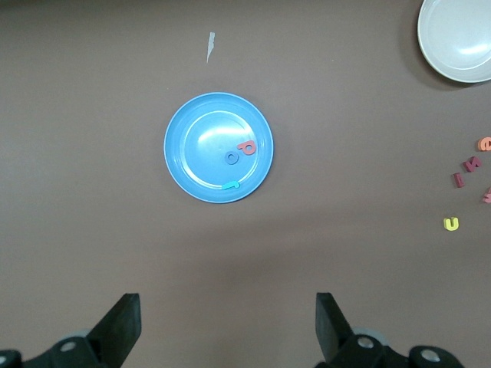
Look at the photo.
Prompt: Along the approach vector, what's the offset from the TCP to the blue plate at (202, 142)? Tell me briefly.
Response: The blue plate: 0.397m.

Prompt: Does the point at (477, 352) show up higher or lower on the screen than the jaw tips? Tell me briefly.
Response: The point at (477, 352) is lower in the image.

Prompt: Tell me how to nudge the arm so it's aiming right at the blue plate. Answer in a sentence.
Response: 0.075m to the left and 0.110m up should do it.

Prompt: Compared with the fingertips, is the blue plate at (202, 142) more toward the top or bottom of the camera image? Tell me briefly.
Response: The blue plate at (202, 142) is nearer the top of the camera image than the fingertips.

